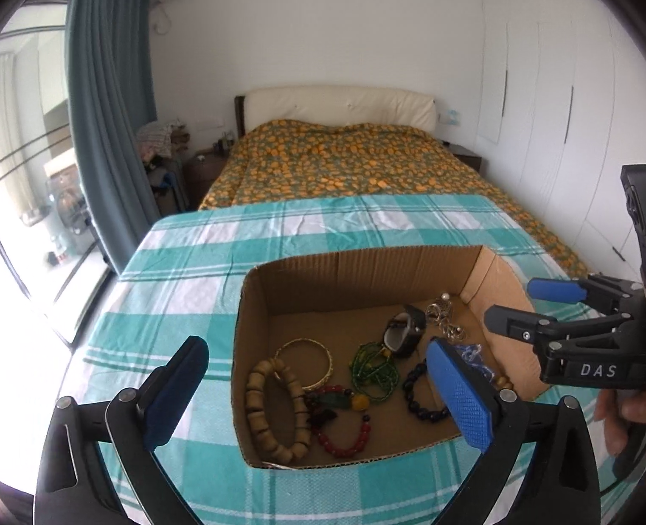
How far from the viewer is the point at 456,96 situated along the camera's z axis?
77.56 inches

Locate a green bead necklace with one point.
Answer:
(373, 371)

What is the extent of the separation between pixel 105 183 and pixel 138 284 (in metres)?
1.280

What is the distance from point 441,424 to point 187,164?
2.399 m

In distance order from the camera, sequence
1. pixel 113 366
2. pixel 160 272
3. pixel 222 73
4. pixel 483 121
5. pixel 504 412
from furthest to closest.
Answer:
pixel 483 121, pixel 222 73, pixel 160 272, pixel 113 366, pixel 504 412

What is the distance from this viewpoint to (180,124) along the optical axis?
182.4cm

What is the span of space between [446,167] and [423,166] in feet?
0.594

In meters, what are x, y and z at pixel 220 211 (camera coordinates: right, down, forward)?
(-0.237, -0.119, 0.566)

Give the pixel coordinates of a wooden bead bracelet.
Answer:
(272,408)

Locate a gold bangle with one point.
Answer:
(307, 363)

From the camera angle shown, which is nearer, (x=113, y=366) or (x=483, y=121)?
(x=113, y=366)

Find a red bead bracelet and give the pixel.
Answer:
(344, 430)

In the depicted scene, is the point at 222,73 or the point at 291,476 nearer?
the point at 291,476

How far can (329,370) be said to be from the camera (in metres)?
0.257

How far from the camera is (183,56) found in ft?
4.902

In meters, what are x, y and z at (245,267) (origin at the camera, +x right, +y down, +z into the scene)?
(-0.122, 0.008, 0.404)

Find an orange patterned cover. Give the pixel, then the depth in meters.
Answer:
(349, 165), 1.590 meters

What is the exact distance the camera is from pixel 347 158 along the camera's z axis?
5.541 ft

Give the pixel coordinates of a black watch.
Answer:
(403, 333)

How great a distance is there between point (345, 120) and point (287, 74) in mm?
647

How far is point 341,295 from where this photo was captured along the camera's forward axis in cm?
31.2

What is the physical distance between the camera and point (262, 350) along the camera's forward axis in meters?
0.261

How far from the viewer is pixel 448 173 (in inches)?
60.35
